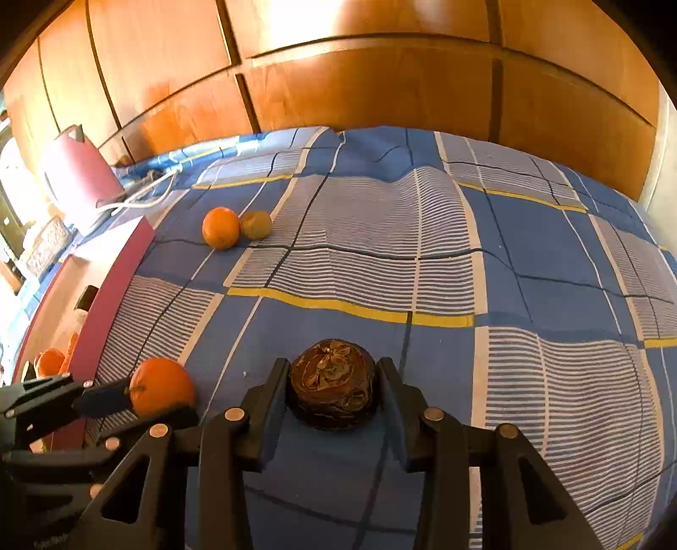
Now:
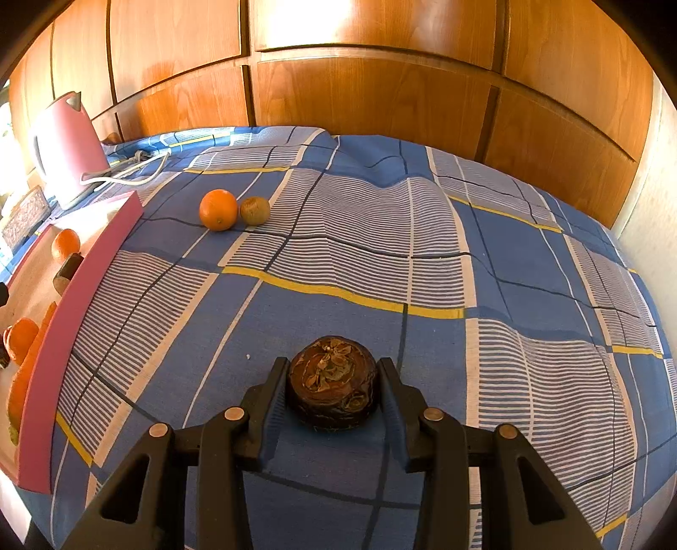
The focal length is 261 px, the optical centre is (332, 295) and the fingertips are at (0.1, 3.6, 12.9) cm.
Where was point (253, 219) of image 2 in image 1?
[254, 235]
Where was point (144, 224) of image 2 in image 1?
[156, 247]
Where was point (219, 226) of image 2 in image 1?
[222, 245]
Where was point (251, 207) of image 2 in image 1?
[251, 224]
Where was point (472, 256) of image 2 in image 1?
[484, 252]
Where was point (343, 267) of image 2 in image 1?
[345, 277]
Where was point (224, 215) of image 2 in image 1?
[226, 234]
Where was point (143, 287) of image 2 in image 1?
[155, 314]
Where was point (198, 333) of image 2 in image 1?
[205, 356]
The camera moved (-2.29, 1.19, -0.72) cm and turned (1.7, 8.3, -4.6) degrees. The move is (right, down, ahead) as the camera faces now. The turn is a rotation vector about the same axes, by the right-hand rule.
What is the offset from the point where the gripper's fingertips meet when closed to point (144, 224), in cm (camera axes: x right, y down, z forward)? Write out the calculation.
In image 1: (156, 247)
Lens distortion: too large to triangulate
Estimated depth: about 21.5 cm
Right of the camera: about -19.9 cm
Down from the camera: about -7.5 cm
From the fingertips = (right, down, depth) - fingertips = (-19.9, -7.5, 21.5) - (0.1, 3.6, 12.9) = (-20.0, -11.1, 8.6) cm
Is that point where the fingertips would close? no
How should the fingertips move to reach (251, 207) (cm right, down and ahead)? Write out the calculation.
In image 1: (251, 224)
Lens distortion: small
Without the rotation = (251, 224) rotated by (-1.7, -8.3, 4.6) degrees = (214, 220)
Disparity in x = 214 - 251 = -37 px
Pixels from centre = 214 - 332 = -118 px
Depth = (focal length * move right - pixels from centre * move ahead) / disparity = (261 * (-2.29) - (-118) * (-0.72)) / (-37) = (-597.69 - 84.96) / (-37) = -682.65 / (-37) = 18.4 cm
Right of the camera: about -6.2 cm
Down from the camera: about -6.7 cm
From the fingertips = (right, down, depth) - fingertips = (-6.2, -6.7, 18.4) - (0.1, 3.6, 12.9) = (-6.3, -10.3, 5.5) cm
Is that point where the fingertips would close? no
